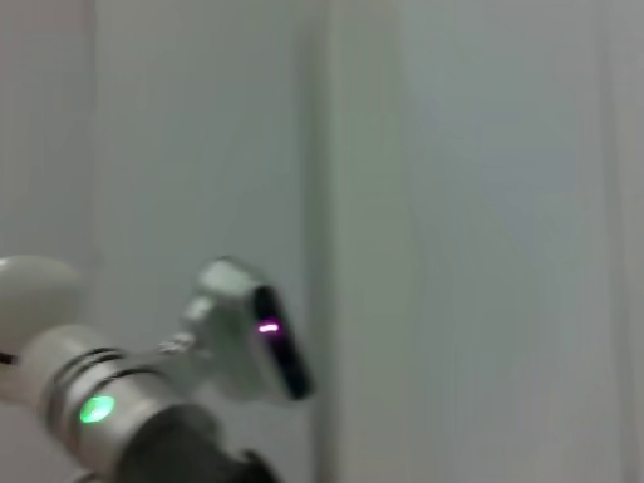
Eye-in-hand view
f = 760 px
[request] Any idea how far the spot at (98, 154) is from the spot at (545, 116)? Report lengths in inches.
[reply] around 37 in
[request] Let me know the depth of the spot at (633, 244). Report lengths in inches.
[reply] around 21 in
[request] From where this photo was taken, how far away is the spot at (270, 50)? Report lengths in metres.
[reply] around 1.39 m
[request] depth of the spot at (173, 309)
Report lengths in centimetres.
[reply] around 141 cm
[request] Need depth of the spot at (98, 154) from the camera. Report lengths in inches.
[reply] around 55 in
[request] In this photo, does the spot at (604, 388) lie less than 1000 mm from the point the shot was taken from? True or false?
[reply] true
